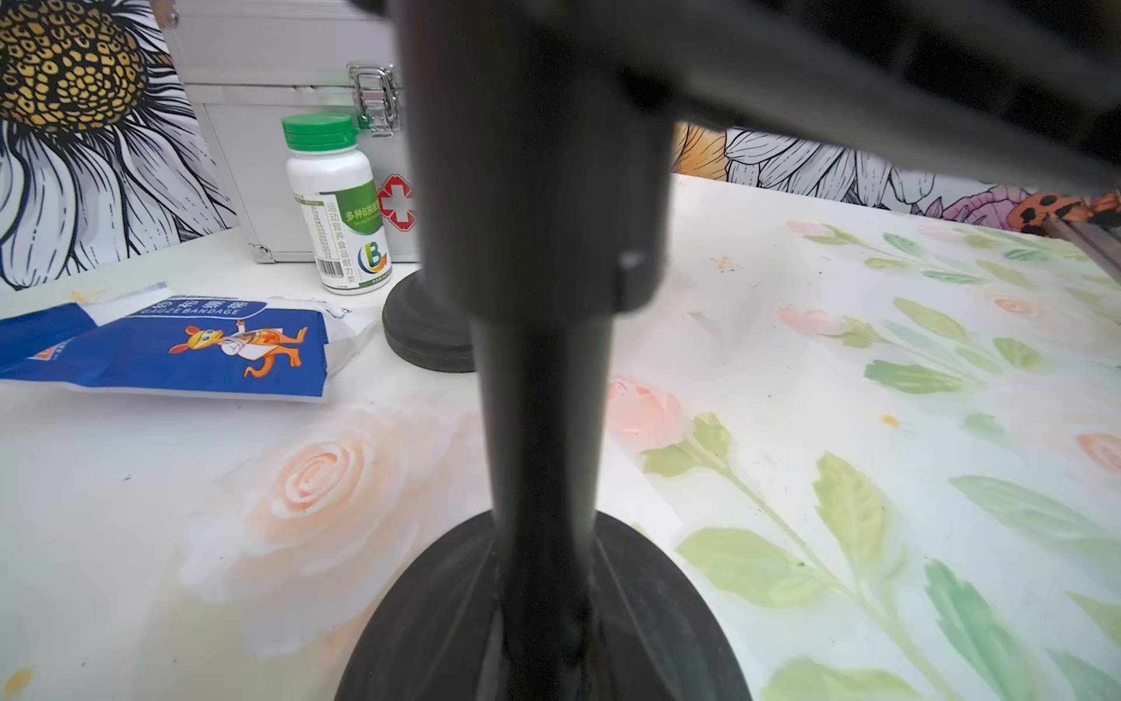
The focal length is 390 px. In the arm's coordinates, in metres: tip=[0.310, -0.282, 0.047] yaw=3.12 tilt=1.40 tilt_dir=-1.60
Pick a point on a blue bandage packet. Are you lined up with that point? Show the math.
Blue bandage packet: pixel (182, 345)
Spot straight below the gripper: (544, 647)
Error right in the picture ≈ -0.174 m
Error up in the picture ≈ 0.103 m
Picture right, in the arm's axes = (cos(yaw), sin(yaw)) = (cos(3.12), sin(3.12)) = (-1.000, 0.022)
Picture up, in the arm's axes = (-sin(yaw), cos(yaw)) = (-0.022, -1.000)
Move = error right * picture right + error up * picture up = -0.174 * (-1.000, 0.022) + 0.103 * (-0.022, -1.000) = (0.172, -0.107) m
Target = tip + move = (0.310, -0.282) + (0.172, -0.107) = (0.482, -0.389) m
Distance to move = sqrt(0.172^2 + (-0.107)^2) = 0.203 m
Lined up (within 0.02 m)? 0.203 >= 0.02, so no
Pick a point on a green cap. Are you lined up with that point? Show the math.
Green cap: pixel (320, 134)
Spot straight below the gripper: (544, 647)
Error right in the picture ≈ -0.143 m
Error up in the picture ≈ 0.222 m
Picture right, in the arm's axes = (cos(yaw), sin(yaw)) = (cos(3.12), sin(3.12)) = (-1.000, 0.022)
Picture up, in the arm's axes = (-sin(yaw), cos(yaw)) = (-0.022, -1.000)
Move = error right * picture right + error up * picture up = -0.143 * (-1.000, 0.022) + 0.222 * (-0.022, -1.000) = (0.138, -0.225) m
Target = tip + move = (0.310, -0.282) + (0.138, -0.225) = (0.448, -0.507) m
Distance to move = sqrt(0.138^2 + (-0.225)^2) = 0.264 m
Lined up (within 0.02 m)? 0.264 >= 0.02, so no
